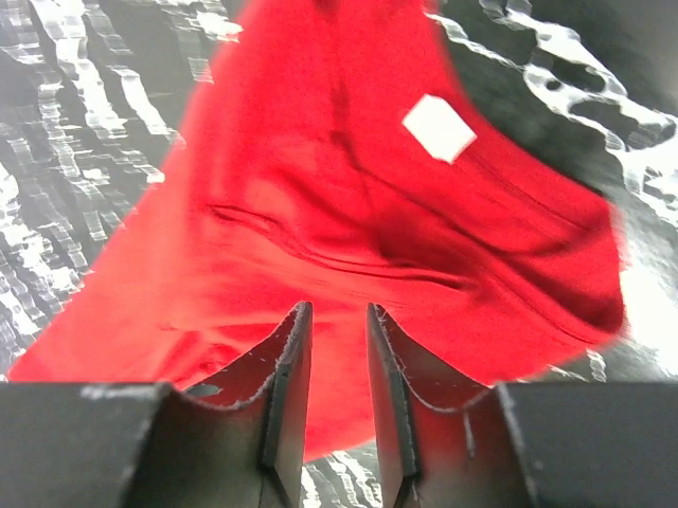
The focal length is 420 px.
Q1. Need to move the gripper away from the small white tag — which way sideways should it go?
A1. left

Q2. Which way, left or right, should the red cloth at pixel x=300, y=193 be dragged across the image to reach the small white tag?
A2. right

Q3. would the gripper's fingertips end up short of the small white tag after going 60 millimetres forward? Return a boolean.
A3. true

